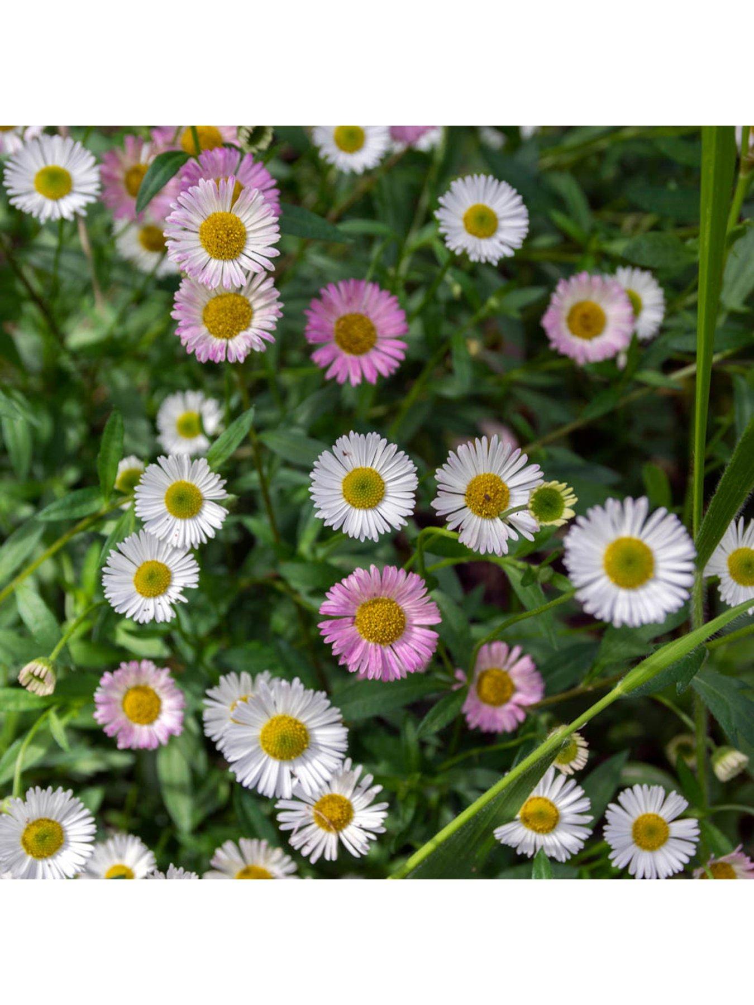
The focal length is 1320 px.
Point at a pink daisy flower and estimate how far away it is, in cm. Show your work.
Position in the image: (381, 623)
Edge pixels: (333, 587), (429, 659)
Size in the image = √((429 - 333)² + (659 - 587)²) = 120 px
True size ≈ 1.9 cm
Depth = focal length · true size / size in the image = 1320 · 1.9 / 120 = 20.9 cm
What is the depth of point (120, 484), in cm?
23.2
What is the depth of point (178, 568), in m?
0.213
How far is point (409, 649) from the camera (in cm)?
20.9
